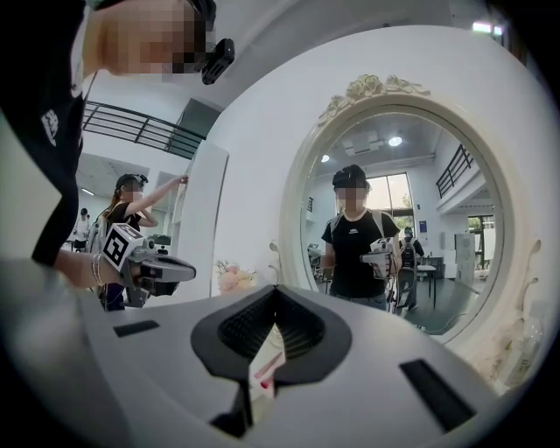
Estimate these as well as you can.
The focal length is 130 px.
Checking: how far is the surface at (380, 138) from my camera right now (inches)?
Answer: about 9.8 inches
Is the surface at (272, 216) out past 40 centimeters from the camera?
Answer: yes
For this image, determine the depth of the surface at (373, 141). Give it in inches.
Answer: about 10.2 inches
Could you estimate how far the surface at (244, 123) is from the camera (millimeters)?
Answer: about 930 millimeters
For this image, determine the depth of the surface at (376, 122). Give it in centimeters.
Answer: about 25.1 centimeters
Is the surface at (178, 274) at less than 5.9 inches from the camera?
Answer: no
